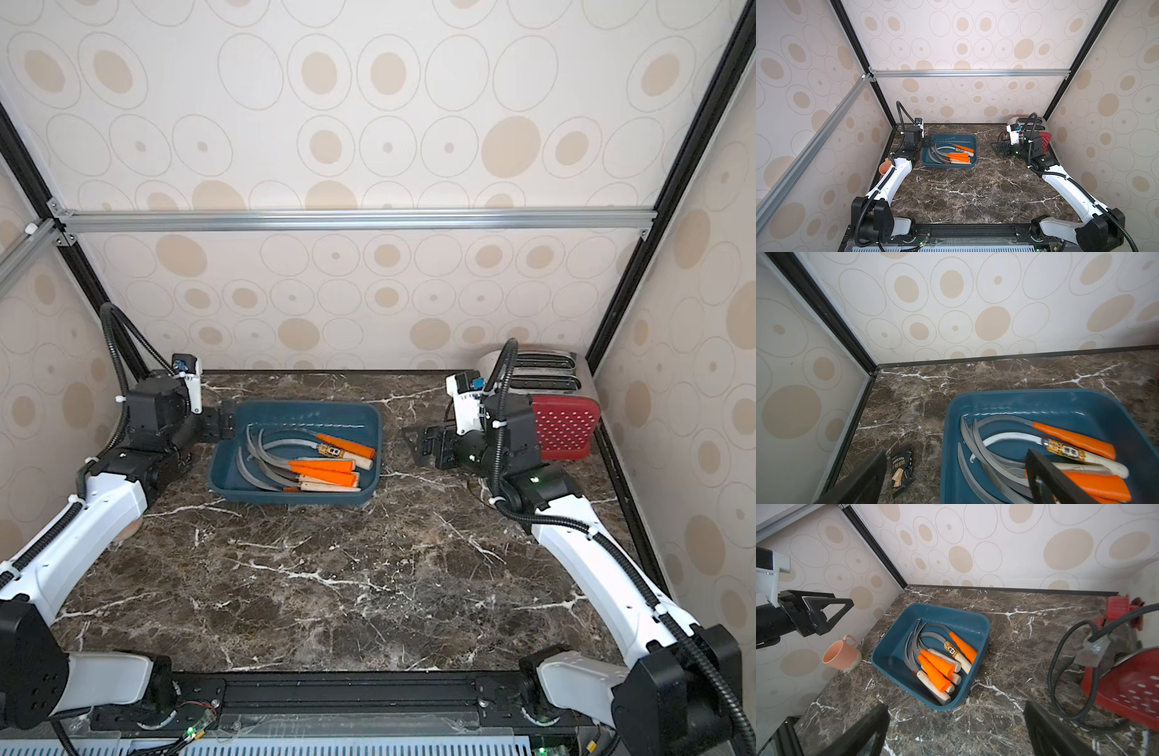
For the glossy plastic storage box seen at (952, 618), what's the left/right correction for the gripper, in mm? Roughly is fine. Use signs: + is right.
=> -18
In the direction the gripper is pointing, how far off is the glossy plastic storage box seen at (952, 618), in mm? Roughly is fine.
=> 373
